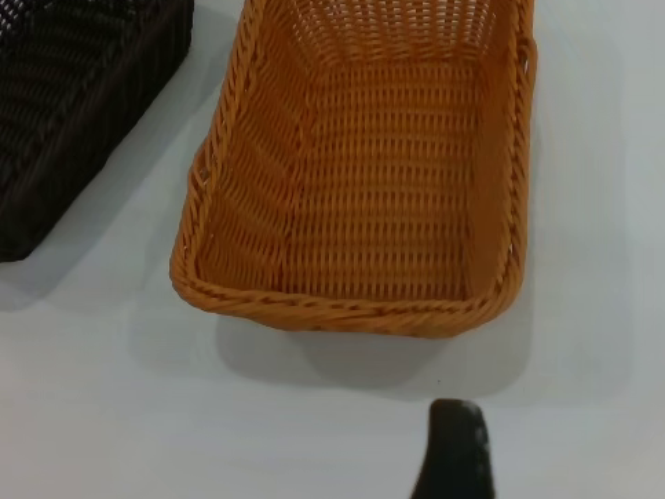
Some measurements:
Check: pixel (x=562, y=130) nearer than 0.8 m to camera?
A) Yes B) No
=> A
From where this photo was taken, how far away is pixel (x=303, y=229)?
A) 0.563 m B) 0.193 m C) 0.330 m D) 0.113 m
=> A
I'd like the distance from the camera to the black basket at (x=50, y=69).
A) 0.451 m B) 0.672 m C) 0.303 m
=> B
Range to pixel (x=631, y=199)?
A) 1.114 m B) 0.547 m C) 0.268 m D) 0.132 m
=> B
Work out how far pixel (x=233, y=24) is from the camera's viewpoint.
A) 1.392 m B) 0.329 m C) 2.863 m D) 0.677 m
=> D
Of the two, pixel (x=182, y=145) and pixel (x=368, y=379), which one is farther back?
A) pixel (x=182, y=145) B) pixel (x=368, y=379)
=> A
